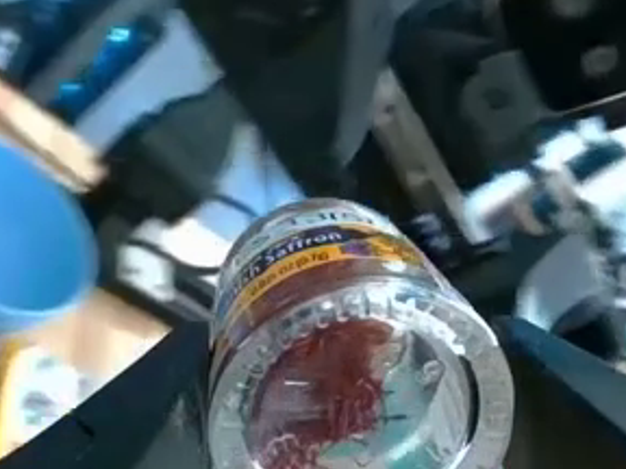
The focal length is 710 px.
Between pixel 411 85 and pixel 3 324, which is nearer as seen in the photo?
pixel 411 85

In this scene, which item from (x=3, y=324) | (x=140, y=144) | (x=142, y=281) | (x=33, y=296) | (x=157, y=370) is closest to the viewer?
(x=157, y=370)

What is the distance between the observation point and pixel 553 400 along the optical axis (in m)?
0.082

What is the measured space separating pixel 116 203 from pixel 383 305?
19.88 inches

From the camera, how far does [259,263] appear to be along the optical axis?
0.107m

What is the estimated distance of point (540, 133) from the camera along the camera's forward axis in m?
0.204

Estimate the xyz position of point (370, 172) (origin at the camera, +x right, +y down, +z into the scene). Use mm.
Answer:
(16, -17, 200)

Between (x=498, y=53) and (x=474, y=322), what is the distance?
0.123 m

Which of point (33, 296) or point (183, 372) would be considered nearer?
point (183, 372)

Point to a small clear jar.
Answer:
(357,394)

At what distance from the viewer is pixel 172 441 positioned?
0.076m

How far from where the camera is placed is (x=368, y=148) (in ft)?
0.642

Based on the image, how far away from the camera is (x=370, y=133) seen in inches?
7.59

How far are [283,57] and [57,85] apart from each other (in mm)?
2126

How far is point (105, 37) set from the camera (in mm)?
2152

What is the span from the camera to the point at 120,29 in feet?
7.206

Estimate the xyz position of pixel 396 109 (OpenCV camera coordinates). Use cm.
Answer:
(2.2, -3.3, 18.7)

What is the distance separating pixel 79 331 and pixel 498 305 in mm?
437
